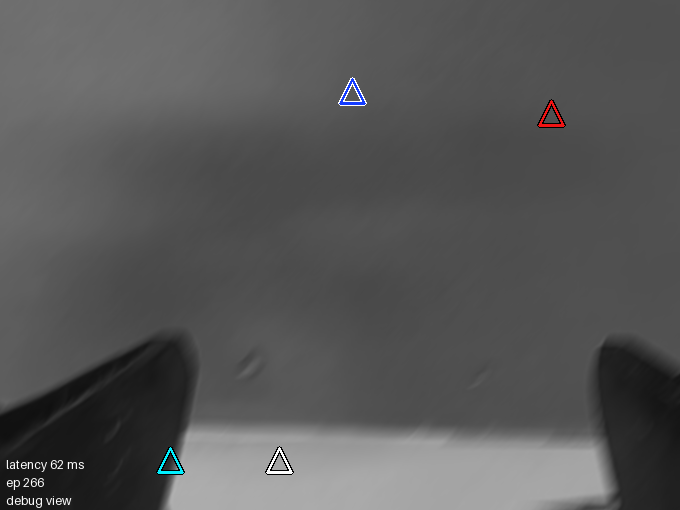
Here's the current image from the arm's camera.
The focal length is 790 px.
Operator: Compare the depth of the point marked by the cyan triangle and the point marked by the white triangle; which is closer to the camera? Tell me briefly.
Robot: The nearer one is the point marked by the cyan triangle.
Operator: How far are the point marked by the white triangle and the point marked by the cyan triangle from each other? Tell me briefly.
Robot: It's about 6.4 inches.
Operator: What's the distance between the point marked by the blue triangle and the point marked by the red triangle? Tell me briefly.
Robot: The distance is about 2.9 inches.
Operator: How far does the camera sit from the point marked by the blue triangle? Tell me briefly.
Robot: 10.6 inches or so.
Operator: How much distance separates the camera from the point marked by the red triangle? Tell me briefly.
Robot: The depth is 11.1 inches.
